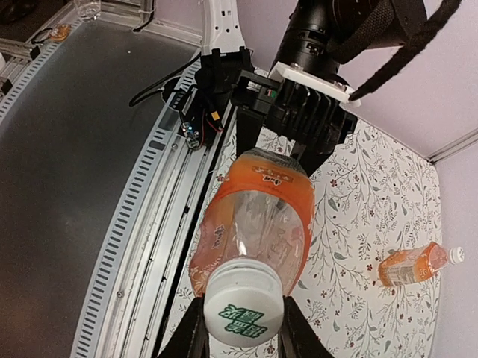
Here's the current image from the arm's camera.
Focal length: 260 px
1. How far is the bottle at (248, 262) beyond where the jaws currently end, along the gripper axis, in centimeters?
0.6
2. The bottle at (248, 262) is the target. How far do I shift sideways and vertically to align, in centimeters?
0.2 to the right, 2.0 up
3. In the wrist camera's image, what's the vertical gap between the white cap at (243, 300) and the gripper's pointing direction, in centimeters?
1.6 up
